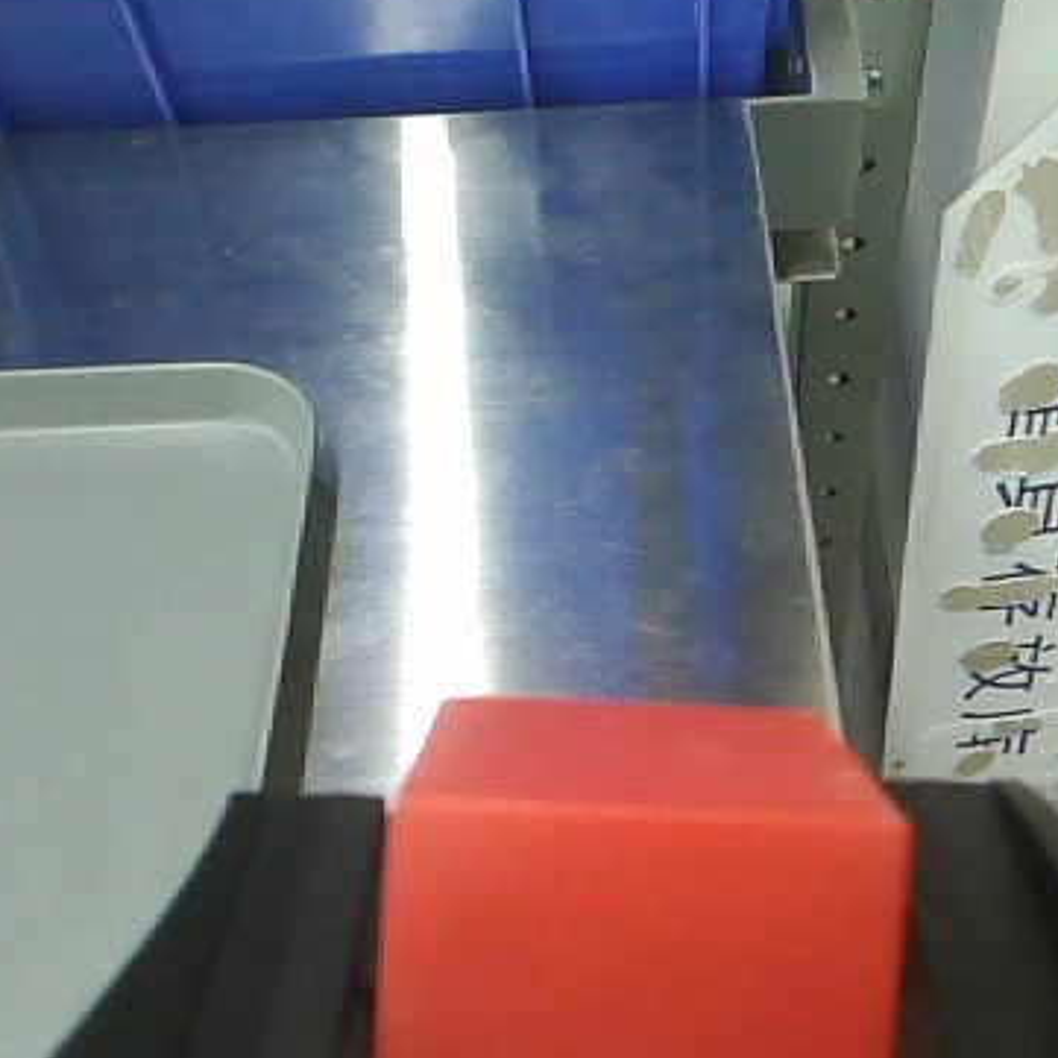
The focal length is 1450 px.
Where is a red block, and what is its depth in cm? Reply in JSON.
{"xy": [643, 956], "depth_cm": 8.7}
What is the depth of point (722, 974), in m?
0.09
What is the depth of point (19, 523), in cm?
40.4
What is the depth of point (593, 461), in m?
0.41
